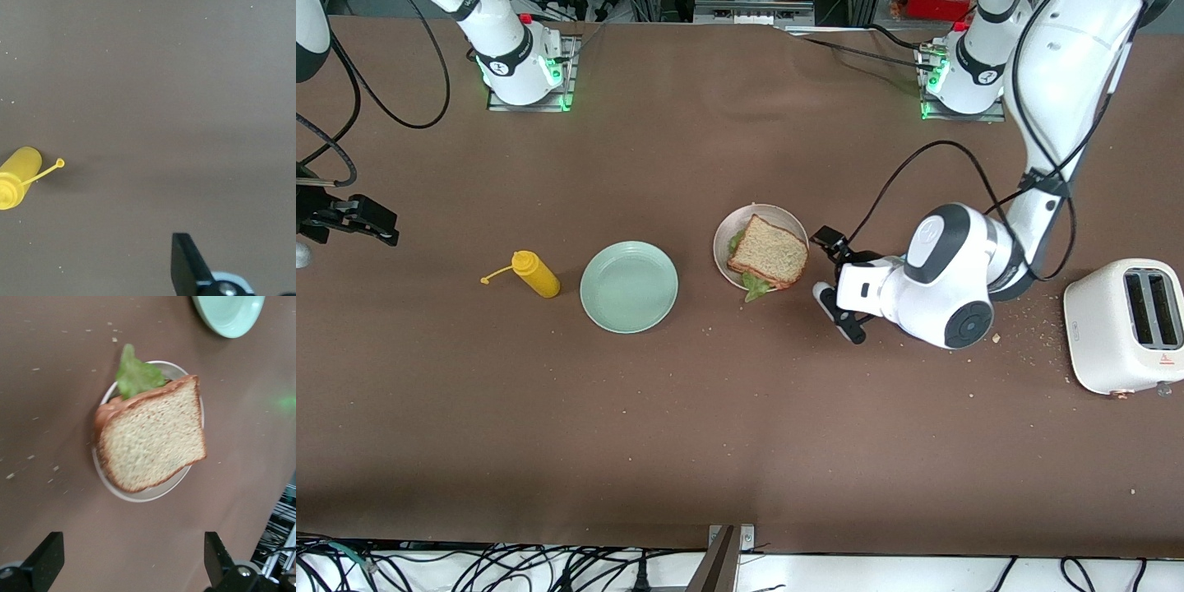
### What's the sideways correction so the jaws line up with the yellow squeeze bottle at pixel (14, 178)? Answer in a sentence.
I'd say 9.1 centimeters left.

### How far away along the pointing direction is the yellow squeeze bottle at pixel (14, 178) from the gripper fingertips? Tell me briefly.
Roughly 24.7 centimeters ahead of the tips.

